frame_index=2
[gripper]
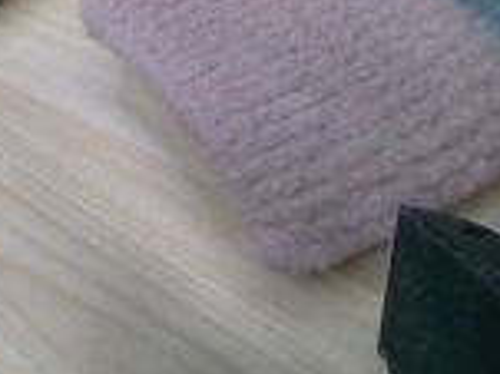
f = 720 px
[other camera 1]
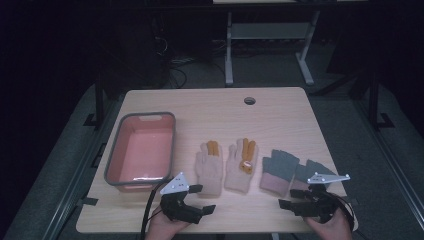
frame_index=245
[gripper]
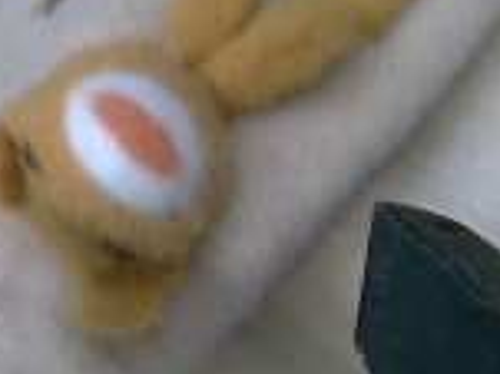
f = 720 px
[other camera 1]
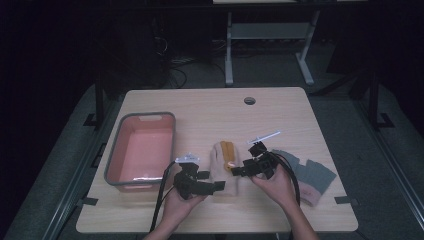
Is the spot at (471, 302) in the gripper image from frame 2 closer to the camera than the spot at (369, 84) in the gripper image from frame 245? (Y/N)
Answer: Y.
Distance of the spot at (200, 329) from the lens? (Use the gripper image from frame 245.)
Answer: 0.131 m.
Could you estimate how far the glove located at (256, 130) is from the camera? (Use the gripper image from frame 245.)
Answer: 0.133 m.
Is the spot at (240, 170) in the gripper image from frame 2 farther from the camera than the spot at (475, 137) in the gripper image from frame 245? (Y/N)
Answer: N.
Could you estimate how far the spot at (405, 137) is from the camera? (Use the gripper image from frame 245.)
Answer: 0.157 m.
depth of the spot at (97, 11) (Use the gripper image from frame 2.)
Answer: 0.147 m.
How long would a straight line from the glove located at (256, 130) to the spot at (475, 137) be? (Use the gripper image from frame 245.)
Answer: 0.048 m.
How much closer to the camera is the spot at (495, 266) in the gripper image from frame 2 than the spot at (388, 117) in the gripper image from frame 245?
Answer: 0.059 m.
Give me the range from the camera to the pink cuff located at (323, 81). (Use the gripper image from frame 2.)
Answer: 0.130 m.
